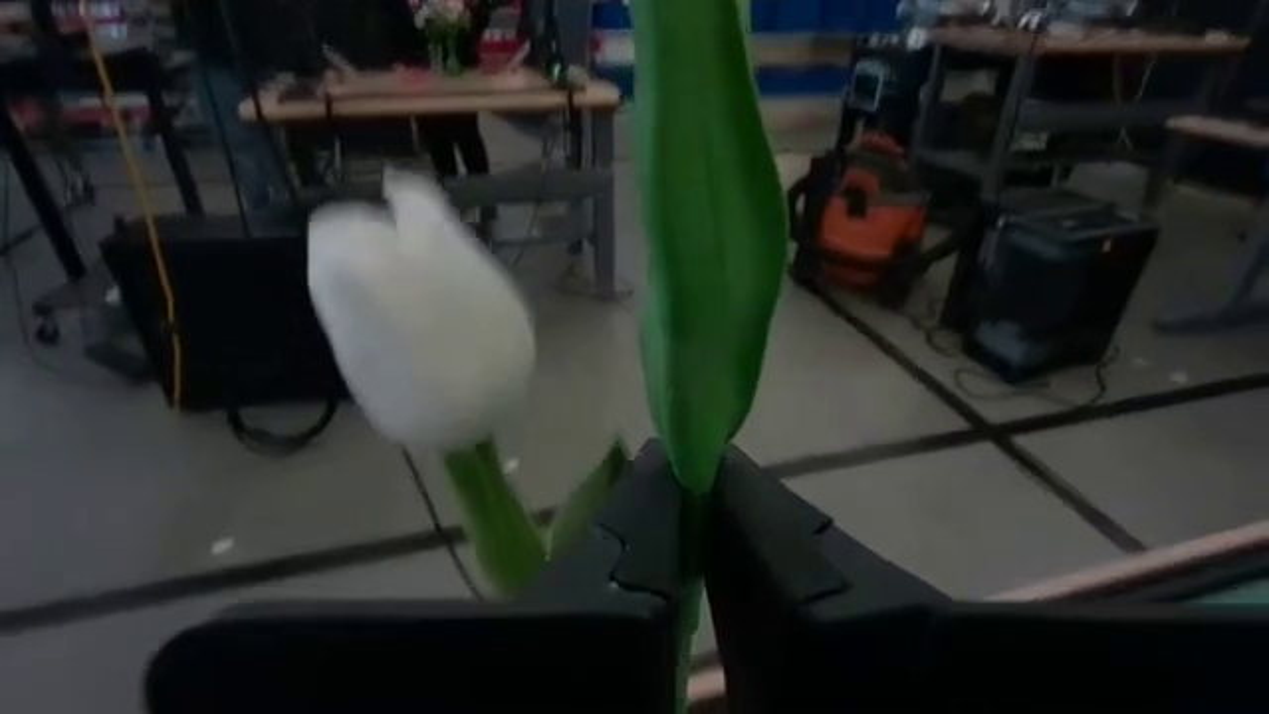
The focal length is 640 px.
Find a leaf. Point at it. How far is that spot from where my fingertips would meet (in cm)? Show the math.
Where the fingertips would meet: at (698, 475), depth ~ 11.0 cm
Leaf: at (706, 161), depth ~ 8.0 cm
Ahead = object depth - fingertip depth = 8.0 - 11.0 = -3.0 cm
Right of the fingertips ~ -0.2 cm
Down from the fingertips ~ -4.4 cm
Straight-line distance = sqrt(ahead**2 + right**2 + down**2) = sqrt((-3.0)**2 + (-0.2)**2 + (-4.4)**2) = 5.3 cm
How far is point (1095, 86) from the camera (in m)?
3.378
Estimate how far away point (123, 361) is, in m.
2.165
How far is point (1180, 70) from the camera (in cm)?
333.3
